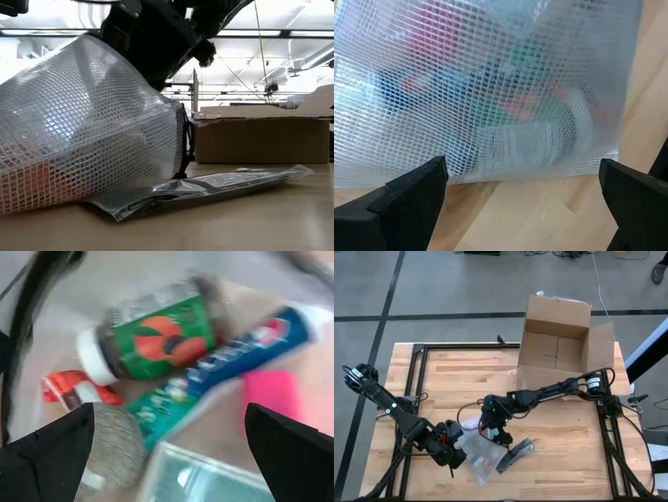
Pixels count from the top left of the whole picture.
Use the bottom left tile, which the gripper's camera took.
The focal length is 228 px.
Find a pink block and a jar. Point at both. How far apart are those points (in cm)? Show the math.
Pink block: pixel (271, 397), depth ≈ 16.7 cm
Jar: pixel (154, 339), depth ≈ 17.6 cm
Offset across the image ≈ 9.7 cm
Depth offset = 17.6 - 16.7 = 0.9 cm
Distance = √(offset across the image² + depth offset²) = √(9.7² + 0.9²) = 9.7 cm
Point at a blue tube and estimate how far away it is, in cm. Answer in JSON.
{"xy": [237, 352], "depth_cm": 17.4}
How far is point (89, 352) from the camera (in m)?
0.188
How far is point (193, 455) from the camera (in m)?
0.179
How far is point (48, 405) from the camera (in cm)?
23.9
